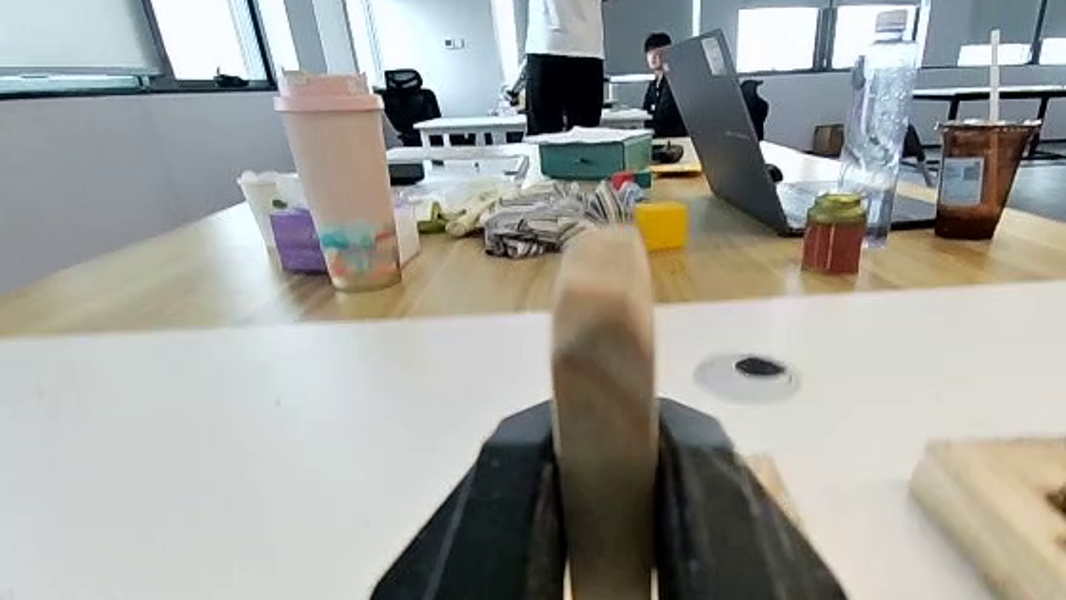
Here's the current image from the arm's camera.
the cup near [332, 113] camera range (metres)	0.42
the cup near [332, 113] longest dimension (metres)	0.16
